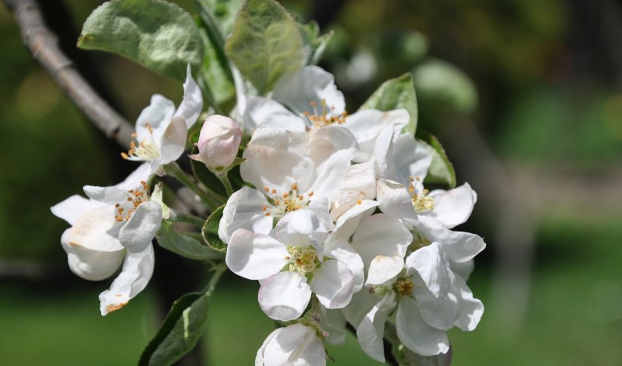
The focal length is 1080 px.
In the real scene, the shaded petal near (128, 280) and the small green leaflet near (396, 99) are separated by 10.3 cm, point to point.
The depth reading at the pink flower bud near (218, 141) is 29.7 cm.
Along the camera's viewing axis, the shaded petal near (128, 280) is 30.4 cm out.
